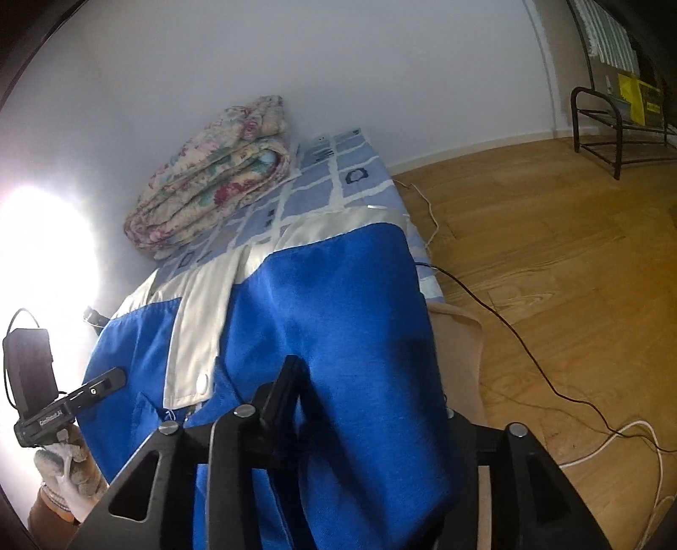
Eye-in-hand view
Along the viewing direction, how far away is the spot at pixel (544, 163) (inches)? around 31.2 inches
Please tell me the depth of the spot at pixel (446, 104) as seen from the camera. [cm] around 91.3 centimeters
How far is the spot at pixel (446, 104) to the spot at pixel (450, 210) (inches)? around 24.1 inches
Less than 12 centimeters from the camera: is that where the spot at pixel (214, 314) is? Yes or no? no
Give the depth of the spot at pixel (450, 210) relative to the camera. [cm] around 82.1 centimeters
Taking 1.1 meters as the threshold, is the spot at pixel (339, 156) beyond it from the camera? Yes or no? no
